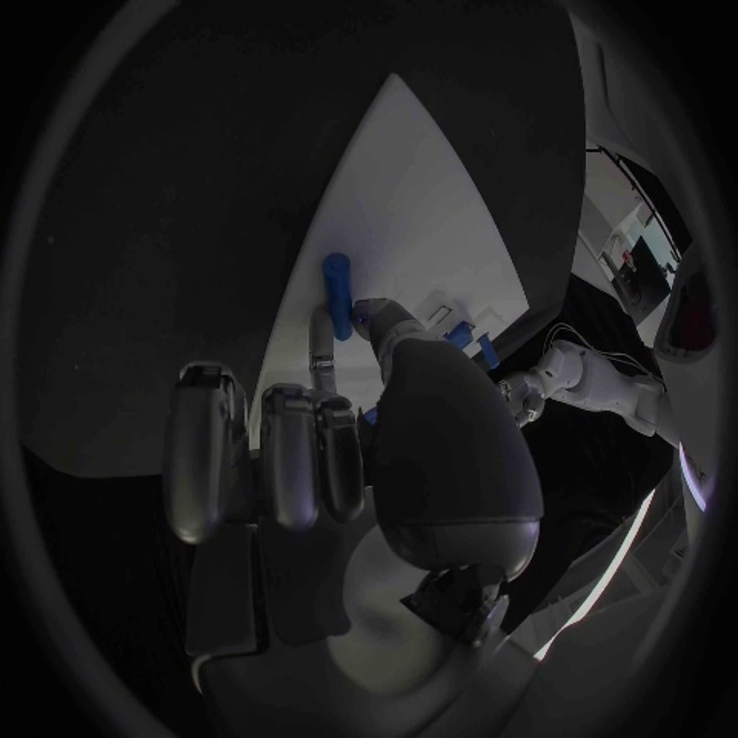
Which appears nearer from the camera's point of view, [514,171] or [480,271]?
[514,171]

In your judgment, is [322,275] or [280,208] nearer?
[280,208]

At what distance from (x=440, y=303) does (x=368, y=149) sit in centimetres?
11.4

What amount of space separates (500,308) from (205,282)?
0.312 meters

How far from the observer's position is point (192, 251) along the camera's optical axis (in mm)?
71

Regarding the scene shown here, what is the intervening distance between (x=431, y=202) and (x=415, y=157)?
0.083ft

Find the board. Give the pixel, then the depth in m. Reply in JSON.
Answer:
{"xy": [417, 202], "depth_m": 0.094}

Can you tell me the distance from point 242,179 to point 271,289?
5.2cm

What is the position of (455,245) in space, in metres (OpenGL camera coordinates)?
(0.065, 0.070, -0.127)

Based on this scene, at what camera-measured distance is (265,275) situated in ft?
0.321

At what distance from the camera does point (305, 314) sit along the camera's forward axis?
0.127 m

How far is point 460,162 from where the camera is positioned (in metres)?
0.081

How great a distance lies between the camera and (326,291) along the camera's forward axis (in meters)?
0.108

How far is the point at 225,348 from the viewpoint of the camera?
0.123m

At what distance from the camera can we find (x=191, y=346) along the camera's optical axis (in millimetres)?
109

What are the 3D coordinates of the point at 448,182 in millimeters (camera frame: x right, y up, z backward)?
(46, 80, -88)

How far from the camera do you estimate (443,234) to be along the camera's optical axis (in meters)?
0.116

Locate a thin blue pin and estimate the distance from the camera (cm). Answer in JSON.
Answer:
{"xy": [335, 280], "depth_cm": 9.9}

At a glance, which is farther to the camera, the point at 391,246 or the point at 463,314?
the point at 463,314
